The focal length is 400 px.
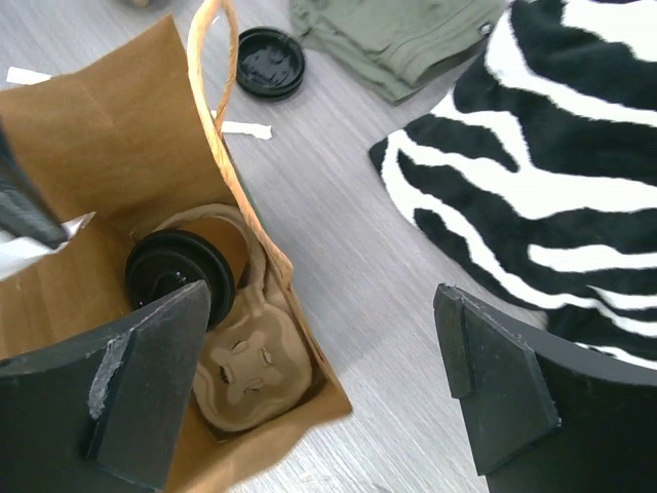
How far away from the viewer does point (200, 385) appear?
1.168 ft

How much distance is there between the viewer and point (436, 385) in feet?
1.391

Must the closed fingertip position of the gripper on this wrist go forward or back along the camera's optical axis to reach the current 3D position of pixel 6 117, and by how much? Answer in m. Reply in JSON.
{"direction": "forward", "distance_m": 0.049}

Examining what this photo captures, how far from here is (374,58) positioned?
1.646 ft

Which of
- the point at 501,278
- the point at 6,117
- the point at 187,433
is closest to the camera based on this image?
the point at 6,117

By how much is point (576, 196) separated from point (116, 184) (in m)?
0.376

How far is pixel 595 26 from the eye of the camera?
0.332m

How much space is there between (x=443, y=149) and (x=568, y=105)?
123 mm

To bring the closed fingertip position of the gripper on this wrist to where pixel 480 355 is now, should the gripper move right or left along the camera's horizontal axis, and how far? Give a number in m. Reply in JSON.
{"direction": "right", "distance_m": 0.044}

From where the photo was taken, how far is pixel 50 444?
67 mm

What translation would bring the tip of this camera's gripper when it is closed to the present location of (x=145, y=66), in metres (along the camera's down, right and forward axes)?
(-0.112, -0.094, 0.060)

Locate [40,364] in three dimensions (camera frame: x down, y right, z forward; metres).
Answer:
(0.021, -0.052, 0.071)

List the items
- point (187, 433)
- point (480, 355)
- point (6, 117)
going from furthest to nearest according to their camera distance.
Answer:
1. point (187, 433)
2. point (6, 117)
3. point (480, 355)

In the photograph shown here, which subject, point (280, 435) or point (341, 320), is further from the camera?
point (341, 320)

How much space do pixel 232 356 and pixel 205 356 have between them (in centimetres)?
2.5

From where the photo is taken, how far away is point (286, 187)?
470 millimetres

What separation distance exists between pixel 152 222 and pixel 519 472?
14.60 inches

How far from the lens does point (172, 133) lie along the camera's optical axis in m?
0.268

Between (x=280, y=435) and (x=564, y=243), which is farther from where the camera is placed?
(x=564, y=243)

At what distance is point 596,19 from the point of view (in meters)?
0.333

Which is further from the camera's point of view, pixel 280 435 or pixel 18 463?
pixel 280 435

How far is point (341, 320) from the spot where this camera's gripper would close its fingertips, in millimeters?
292

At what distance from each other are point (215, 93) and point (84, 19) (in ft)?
0.656

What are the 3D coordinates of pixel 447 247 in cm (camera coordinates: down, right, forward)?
(0.1, 13.1, 45.0)

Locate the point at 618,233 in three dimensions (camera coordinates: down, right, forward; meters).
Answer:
(-0.010, 0.240, 0.331)

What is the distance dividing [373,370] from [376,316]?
0.056 m

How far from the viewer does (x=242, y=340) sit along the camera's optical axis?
393 mm
